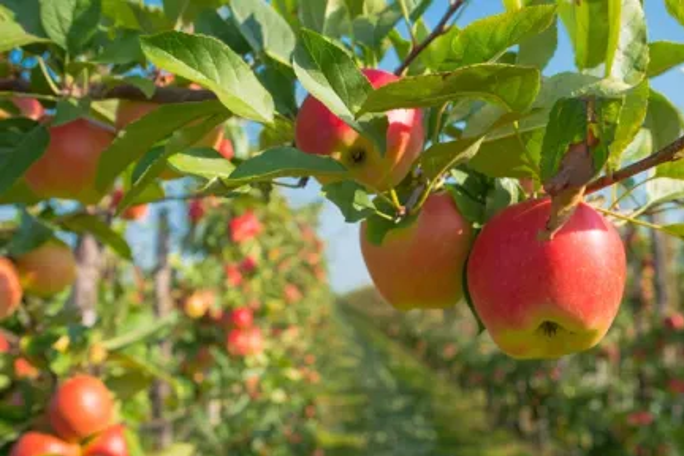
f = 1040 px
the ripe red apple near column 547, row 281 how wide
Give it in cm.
7.8 centimetres
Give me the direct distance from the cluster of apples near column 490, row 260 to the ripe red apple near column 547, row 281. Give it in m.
0.031 metres
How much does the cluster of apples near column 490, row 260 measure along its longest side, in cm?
18.9 centimetres
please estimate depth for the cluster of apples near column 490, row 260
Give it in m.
0.529 metres
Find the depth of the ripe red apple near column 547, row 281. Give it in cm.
52.1 centimetres
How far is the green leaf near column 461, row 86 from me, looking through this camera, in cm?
45.8 centimetres
